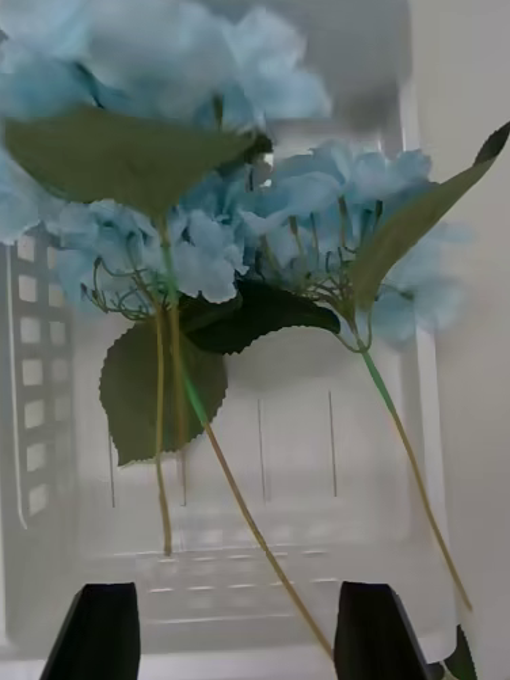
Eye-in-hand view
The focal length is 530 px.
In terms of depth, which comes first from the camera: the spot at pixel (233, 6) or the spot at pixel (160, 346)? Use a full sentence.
Between the spot at pixel (233, 6) and the spot at pixel (160, 346), the lens is nearest to the spot at pixel (233, 6).

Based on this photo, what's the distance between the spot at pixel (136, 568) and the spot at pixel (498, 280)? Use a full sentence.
Taking depth into account, the spot at pixel (136, 568) and the spot at pixel (498, 280) are 33.5 centimetres apart.

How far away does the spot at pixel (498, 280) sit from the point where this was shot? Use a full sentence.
Seen from the camera, the spot at pixel (498, 280) lies at a depth of 40.3 centimetres.

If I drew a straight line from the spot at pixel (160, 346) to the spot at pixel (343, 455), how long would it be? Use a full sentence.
The actual distance between the spot at pixel (160, 346) and the spot at pixel (343, 455) is close to 15.3 centimetres.

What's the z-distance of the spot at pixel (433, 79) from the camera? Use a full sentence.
Seen from the camera, the spot at pixel (433, 79) lies at a depth of 40.6 centimetres.

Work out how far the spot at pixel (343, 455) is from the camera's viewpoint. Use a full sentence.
The distance between the camera and the spot at pixel (343, 455) comes out to 38.7 centimetres.

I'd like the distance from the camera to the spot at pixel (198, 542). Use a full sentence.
The distance between the camera and the spot at pixel (198, 542) comes out to 37.9 centimetres.

